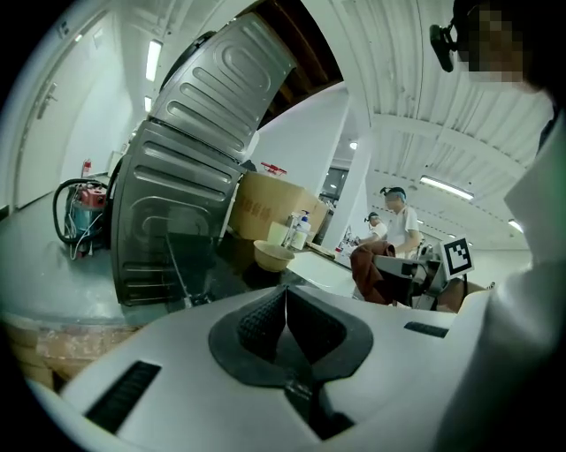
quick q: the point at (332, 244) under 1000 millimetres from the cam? No.
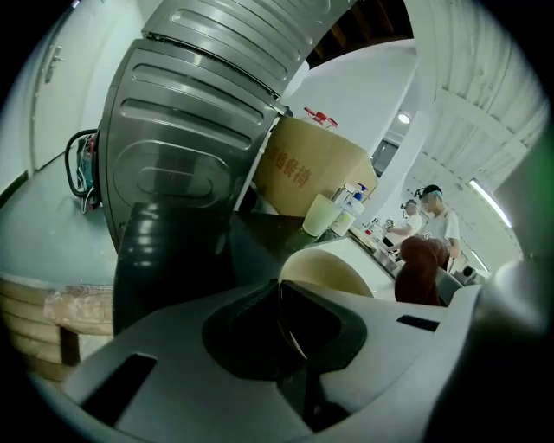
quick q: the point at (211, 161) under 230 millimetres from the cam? No.
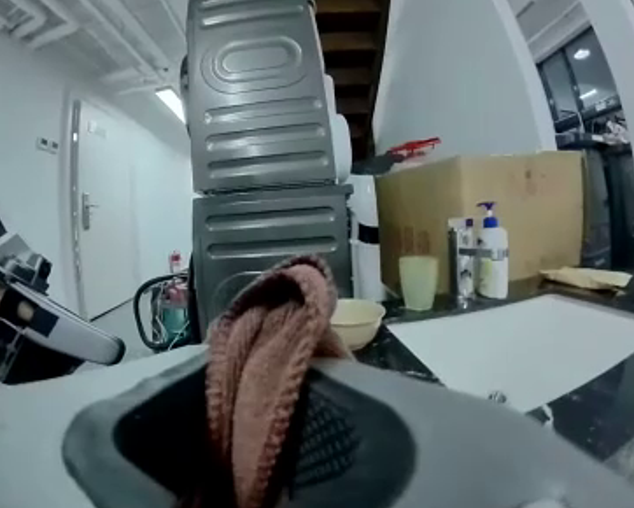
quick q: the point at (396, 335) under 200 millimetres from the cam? No.
